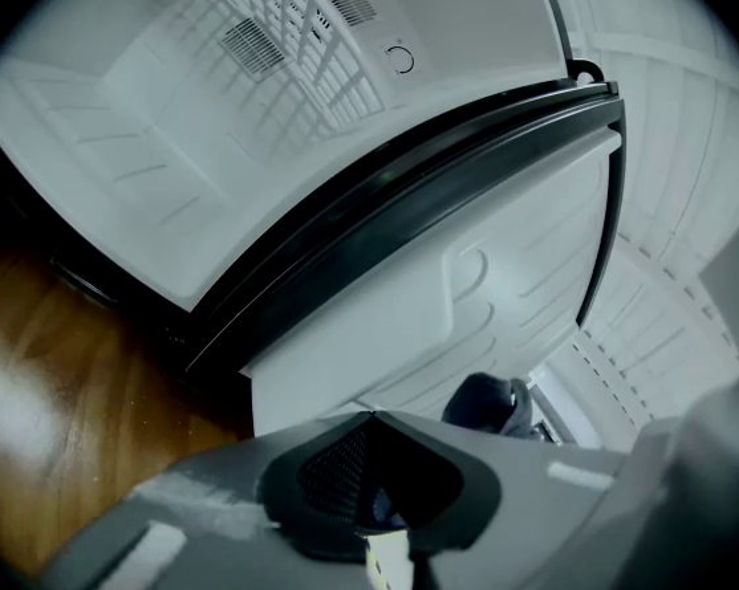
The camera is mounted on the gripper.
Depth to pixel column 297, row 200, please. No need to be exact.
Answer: ~12cm
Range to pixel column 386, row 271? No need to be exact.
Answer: ~10cm
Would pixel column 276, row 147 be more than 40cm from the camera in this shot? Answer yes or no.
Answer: no
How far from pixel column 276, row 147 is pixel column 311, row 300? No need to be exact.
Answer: ~27cm
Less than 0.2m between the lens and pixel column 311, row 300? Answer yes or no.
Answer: yes
